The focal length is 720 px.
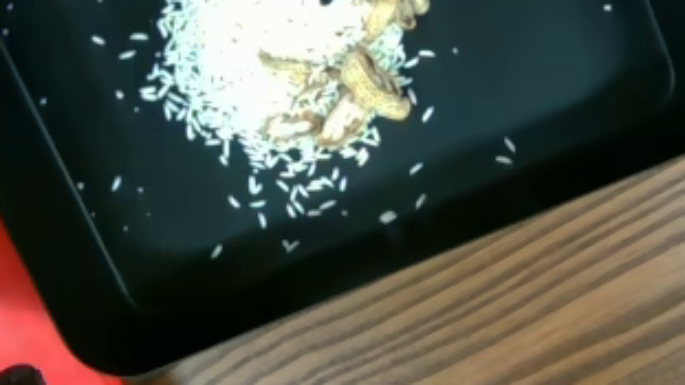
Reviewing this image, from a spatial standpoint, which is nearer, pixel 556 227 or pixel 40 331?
pixel 556 227

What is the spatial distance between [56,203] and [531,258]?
0.197m

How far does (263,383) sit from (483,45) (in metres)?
0.174

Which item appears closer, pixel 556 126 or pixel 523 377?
pixel 556 126

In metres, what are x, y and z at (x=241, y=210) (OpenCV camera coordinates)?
(-0.041, 0.007, 0.303)

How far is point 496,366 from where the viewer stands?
0.312m

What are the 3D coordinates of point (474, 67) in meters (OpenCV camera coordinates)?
(0.053, -0.050, 0.281)

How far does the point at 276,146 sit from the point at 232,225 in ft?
0.128

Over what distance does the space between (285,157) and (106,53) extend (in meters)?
0.083

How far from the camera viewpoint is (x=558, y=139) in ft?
0.936

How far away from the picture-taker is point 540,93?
28.1 centimetres

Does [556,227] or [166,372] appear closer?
[556,227]

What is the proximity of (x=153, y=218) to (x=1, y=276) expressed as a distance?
0.238 ft

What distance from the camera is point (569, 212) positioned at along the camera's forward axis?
294 mm

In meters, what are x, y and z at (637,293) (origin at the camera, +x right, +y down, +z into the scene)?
(0.126, 0.043, 0.299)

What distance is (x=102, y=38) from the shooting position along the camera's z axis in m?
0.292

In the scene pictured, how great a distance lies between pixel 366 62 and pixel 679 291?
164 millimetres

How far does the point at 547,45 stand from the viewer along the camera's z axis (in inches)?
10.90

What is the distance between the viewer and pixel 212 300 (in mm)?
311

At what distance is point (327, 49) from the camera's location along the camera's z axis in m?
0.276

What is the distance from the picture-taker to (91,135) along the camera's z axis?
0.990 feet
